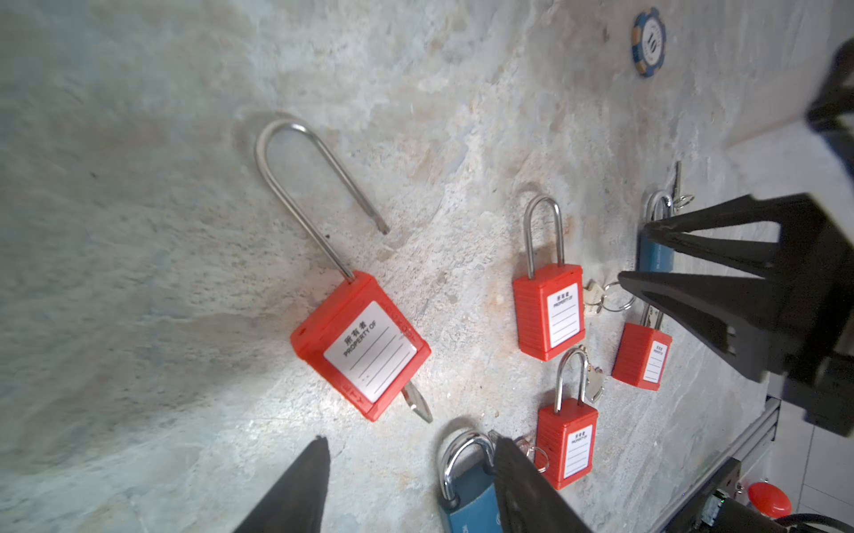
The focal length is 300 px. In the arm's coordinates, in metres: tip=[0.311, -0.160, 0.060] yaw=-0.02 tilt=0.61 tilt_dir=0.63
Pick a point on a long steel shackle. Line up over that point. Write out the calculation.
Long steel shackle: pixel (287, 199)
Spot straight below the gripper: (370, 407)
Gap right in the image ~ -0.027 m
Gap up in the image ~ 0.078 m
Image right, in the arm's axes = (cos(yaw), sin(yaw)) = (cos(-0.02), sin(-0.02)) = (1.000, -0.020)
Image up, in the arm's axes = (-sin(yaw), cos(yaw)) = (0.020, 1.000)
Move = gap right * image right + gap up * image up = -0.027 * (1.000, -0.020) + 0.078 * (0.020, 1.000) = (-0.025, 0.079) m
Goal = tip + move = (0.311, -0.160) + (-0.025, 0.079) = (0.286, -0.081) m
Distance to move = sqrt((-0.025)**2 + 0.079**2) = 0.083 m
Lined up before the move (within 0.02 m)? 0.083 >= 0.02, so no
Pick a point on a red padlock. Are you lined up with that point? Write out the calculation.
Red padlock: pixel (360, 341)
Spot straight below the gripper: (370, 407)
Gap right in the image ~ -0.004 m
Gap up in the image ~ 0.027 m
Image right, in the arm's axes = (cos(yaw), sin(yaw)) = (cos(-0.02), sin(-0.02)) = (1.000, -0.020)
Image up, in the arm's axes = (-sin(yaw), cos(yaw)) = (0.020, 1.000)
Move = gap right * image right + gap up * image up = -0.004 * (1.000, -0.020) + 0.027 * (0.020, 1.000) = (-0.003, 0.027) m
Goal = tip + move = (0.311, -0.160) + (-0.003, 0.027) = (0.308, -0.133) m
Distance to move = sqrt((-0.003)**2 + 0.027**2) = 0.027 m
Lined up (within 0.02 m)? 0.027 >= 0.02, so no
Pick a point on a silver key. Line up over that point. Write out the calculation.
Silver key: pixel (418, 405)
Spot straight below the gripper: (370, 407)
Gap right in the image ~ 0.034 m
Gap up in the image ~ -0.017 m
Image right, in the arm's axes = (cos(yaw), sin(yaw)) = (cos(-0.02), sin(-0.02)) = (1.000, -0.020)
Image up, in the arm's axes = (-sin(yaw), cos(yaw)) = (0.020, 1.000)
Move = gap right * image right + gap up * image up = 0.034 * (1.000, -0.020) + (-0.017) * (0.020, 1.000) = (0.034, -0.018) m
Goal = tip + move = (0.311, -0.160) + (0.034, -0.018) = (0.345, -0.178) m
Distance to move = sqrt(0.034**2 + (-0.018)**2) = 0.038 m
Lined up before the move (within 0.02 m)? 0.038 >= 0.02, so no
